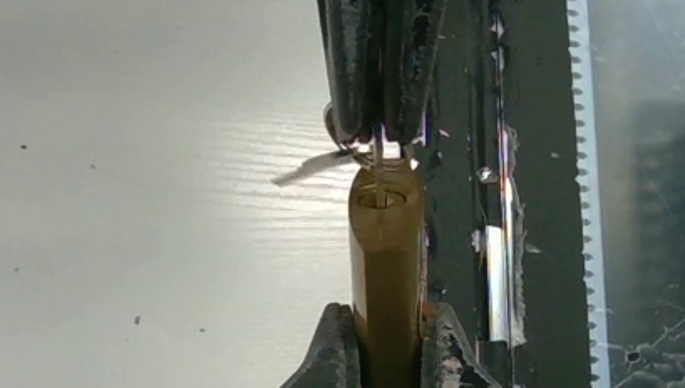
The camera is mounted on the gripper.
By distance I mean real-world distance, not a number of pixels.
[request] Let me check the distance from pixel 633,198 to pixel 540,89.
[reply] 9.5 cm
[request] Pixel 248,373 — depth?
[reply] 39.7 cm
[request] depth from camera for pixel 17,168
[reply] 39.4 cm
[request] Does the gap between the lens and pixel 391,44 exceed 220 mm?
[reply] no
